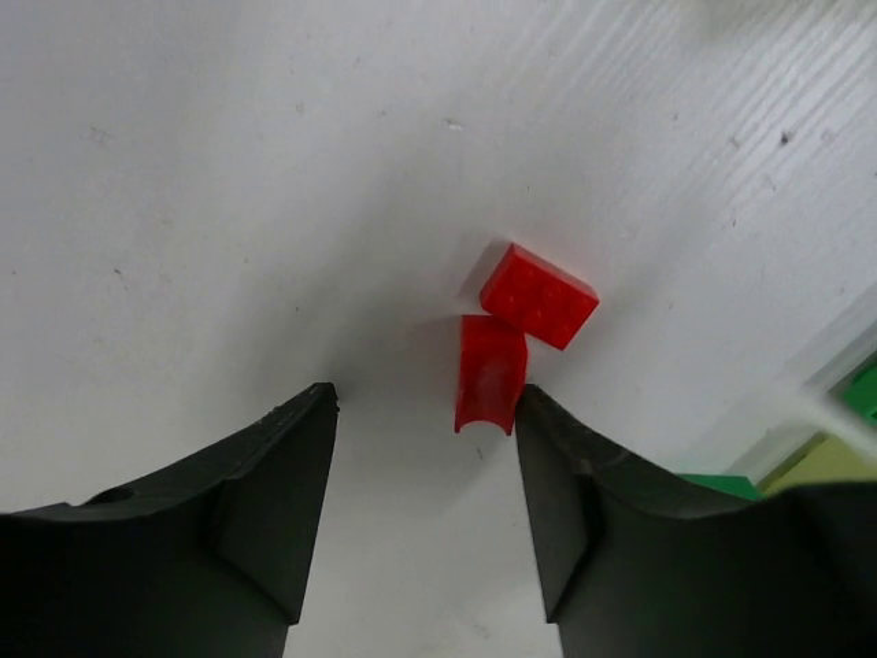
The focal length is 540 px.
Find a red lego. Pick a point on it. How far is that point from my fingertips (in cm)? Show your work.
Where the fingertips would meet: at (421, 395), depth ≈ 14.9 cm
Red lego: at (535, 295), depth ≈ 12.7 cm
Forward = object depth − fingertip depth = 12.7 − 14.9 = -2.2 cm
Right of the fingertips ≈ 2.8 cm
Down from the fingertips ≈ -2.6 cm
Straight-line distance = √(forward² + right² + down²) = √((-2.2)² + 2.8² + (-2.6)²) = 4.4 cm
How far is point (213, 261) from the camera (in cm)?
13.5
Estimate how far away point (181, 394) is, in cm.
15.4
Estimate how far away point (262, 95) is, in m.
0.117
